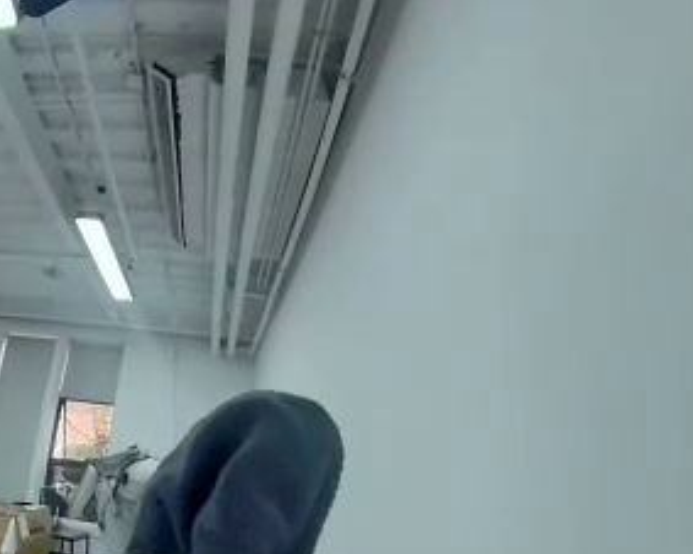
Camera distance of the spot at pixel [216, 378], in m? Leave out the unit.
3.681
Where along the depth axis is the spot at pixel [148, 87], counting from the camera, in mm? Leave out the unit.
1575
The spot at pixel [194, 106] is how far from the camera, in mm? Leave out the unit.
1529
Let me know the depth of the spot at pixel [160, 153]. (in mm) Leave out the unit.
1790
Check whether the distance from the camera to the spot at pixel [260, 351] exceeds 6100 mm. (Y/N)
N
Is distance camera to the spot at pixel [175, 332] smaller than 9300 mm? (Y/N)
Y
